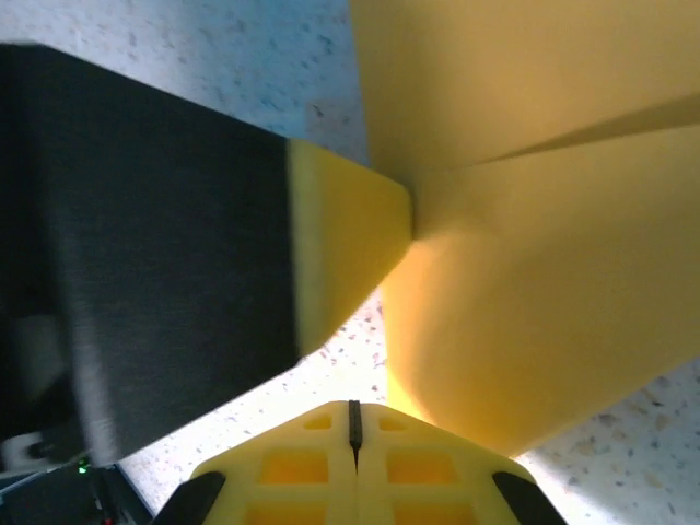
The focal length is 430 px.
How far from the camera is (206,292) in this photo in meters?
0.062

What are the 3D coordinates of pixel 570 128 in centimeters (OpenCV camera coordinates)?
(3.7, -2.3, 7.1)

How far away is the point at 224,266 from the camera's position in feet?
0.202

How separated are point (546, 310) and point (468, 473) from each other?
0.115 feet

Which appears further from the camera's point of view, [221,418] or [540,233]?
[221,418]

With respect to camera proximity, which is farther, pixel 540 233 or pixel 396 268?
pixel 396 268

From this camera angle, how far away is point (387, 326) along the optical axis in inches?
4.30

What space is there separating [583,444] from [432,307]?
4.0cm

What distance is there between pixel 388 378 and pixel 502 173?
60mm

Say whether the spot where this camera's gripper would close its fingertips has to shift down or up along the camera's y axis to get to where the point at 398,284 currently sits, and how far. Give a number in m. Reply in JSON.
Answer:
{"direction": "up", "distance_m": 0.030}

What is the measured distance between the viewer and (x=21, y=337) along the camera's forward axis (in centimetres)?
6.4

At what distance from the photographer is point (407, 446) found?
7.0 cm

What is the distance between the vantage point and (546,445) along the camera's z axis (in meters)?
0.088

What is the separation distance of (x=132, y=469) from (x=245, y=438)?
0.653 feet

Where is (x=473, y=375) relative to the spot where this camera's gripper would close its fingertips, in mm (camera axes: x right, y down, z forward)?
(26, -10, 2)

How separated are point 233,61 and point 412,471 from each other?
0.392ft

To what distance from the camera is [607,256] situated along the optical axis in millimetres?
72

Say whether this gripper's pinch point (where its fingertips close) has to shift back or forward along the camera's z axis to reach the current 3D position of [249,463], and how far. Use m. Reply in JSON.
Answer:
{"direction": "back", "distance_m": 0.028}

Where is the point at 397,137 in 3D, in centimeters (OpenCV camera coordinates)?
(1.0, -2.9, 9.5)

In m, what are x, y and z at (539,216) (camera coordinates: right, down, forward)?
(0.034, -0.009, 0.078)

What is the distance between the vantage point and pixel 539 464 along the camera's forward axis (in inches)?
3.53

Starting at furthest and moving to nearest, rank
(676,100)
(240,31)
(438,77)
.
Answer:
(240,31)
(438,77)
(676,100)

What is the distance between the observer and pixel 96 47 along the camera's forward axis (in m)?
0.189

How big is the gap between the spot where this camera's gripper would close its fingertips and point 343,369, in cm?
3.3

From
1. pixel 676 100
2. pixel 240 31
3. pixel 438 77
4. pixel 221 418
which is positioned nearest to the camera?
pixel 676 100

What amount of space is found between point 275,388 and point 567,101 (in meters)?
0.126
